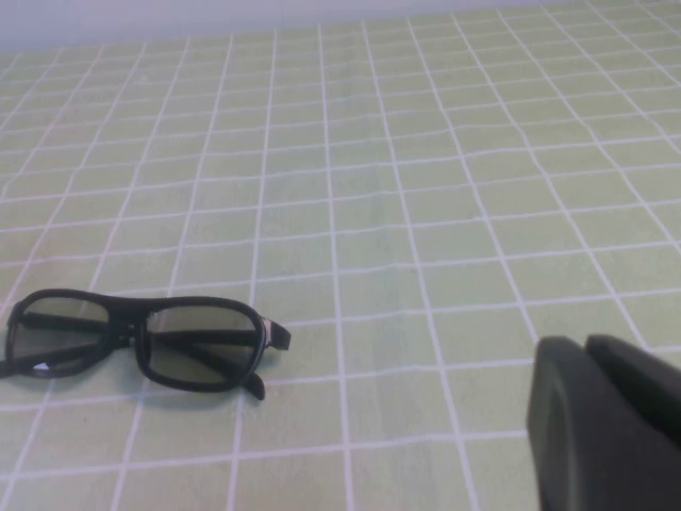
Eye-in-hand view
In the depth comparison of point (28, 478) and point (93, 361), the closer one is point (28, 478).
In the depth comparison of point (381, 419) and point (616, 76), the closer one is point (381, 419).
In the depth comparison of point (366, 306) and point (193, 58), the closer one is point (366, 306).
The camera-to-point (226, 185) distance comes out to 48.3 centimetres.
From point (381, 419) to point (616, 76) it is 43.3 centimetres.
